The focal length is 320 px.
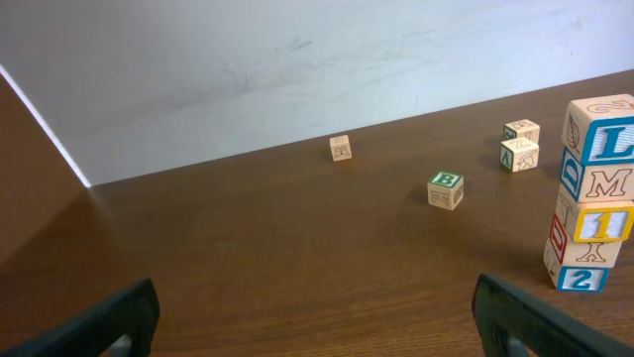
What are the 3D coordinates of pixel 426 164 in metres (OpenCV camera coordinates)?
(0.155, -0.022, 0.459)

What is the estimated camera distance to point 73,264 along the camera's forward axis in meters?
0.448

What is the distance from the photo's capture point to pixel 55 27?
0.538 meters

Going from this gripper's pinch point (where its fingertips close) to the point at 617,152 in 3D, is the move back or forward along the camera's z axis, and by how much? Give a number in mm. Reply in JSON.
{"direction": "forward", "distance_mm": 89}

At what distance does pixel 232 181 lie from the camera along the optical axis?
55.0cm

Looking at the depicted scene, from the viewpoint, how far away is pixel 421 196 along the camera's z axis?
397 millimetres

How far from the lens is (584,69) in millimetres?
561

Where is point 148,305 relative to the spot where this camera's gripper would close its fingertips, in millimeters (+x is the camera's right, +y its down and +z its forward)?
(-46, 2, -6)

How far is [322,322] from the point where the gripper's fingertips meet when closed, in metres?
0.206

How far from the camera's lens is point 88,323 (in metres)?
0.067

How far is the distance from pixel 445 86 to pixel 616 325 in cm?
44.6

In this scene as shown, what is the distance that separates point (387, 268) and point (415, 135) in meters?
0.294

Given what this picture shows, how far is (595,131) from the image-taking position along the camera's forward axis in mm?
180

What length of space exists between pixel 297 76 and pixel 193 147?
9.99 inches

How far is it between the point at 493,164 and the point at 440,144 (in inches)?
3.67

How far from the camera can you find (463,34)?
1.751 feet

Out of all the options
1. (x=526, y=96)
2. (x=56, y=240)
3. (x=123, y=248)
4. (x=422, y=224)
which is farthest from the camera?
(x=526, y=96)

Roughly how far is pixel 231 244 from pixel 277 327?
148 millimetres

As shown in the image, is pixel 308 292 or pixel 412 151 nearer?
pixel 308 292

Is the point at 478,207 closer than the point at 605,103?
No

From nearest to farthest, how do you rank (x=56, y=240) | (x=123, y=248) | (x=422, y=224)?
(x=422, y=224)
(x=123, y=248)
(x=56, y=240)

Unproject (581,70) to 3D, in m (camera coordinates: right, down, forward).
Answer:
(0.465, -0.191, 0.562)

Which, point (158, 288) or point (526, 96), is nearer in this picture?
point (158, 288)

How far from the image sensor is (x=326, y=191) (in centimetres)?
45.8

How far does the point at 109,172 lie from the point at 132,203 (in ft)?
0.541

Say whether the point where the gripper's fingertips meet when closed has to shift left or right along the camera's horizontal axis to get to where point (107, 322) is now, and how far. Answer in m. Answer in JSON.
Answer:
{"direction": "left", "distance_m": 0.047}

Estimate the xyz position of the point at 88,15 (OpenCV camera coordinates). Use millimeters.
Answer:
(-381, -272, 528)
